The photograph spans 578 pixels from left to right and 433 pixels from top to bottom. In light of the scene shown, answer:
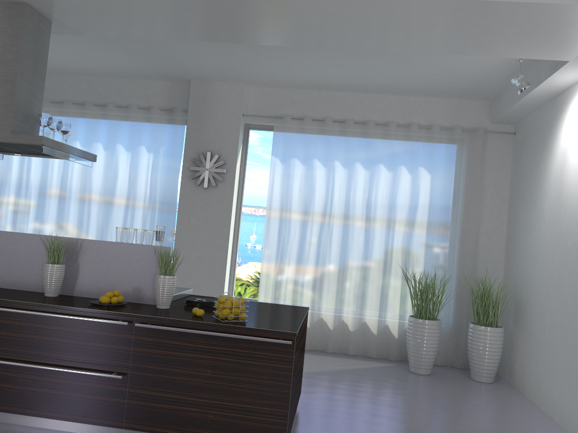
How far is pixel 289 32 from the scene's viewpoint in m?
4.26

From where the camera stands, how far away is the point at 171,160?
272 inches

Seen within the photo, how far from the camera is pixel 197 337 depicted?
130 inches

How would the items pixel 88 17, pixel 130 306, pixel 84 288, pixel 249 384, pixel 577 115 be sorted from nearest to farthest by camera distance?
pixel 249 384, pixel 130 306, pixel 84 288, pixel 88 17, pixel 577 115

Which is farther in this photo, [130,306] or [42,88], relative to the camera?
[42,88]

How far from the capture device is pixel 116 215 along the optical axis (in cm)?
699

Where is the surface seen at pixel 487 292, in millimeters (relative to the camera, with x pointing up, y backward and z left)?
(-887, -5807, -2308)

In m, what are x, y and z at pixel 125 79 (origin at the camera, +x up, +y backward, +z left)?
(1.95, -7.14, 2.34)

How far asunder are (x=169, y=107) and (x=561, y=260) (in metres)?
5.22

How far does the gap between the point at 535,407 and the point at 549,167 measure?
2.47 metres

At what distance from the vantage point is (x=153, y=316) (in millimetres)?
3359

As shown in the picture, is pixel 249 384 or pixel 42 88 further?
pixel 42 88

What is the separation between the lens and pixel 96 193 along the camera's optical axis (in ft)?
23.0

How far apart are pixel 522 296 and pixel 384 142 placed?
8.33ft

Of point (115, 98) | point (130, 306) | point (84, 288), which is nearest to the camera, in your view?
point (130, 306)

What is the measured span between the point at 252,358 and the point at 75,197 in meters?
4.82

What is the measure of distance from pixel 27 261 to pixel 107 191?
3.15 meters

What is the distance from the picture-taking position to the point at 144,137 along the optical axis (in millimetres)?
7022

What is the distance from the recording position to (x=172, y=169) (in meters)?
6.90

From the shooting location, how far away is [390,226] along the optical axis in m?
6.59

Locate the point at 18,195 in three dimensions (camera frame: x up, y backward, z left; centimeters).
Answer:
(29, -712, 385)

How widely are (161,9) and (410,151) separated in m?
3.74
